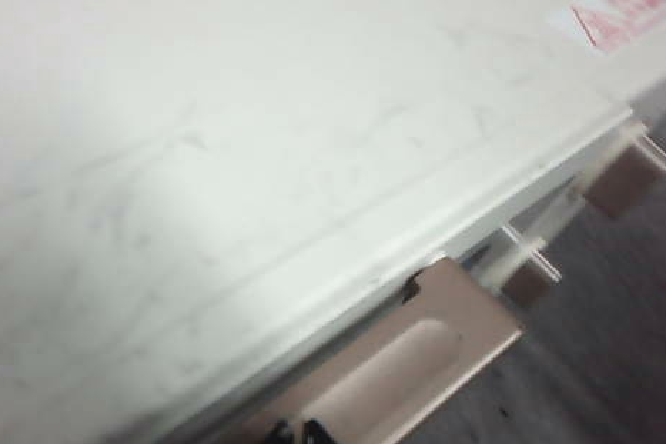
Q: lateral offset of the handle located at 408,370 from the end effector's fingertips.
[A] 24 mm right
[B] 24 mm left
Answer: [A]
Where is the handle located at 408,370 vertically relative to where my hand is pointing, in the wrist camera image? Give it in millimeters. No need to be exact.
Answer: 6 mm up
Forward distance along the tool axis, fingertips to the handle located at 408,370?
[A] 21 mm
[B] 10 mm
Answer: [B]
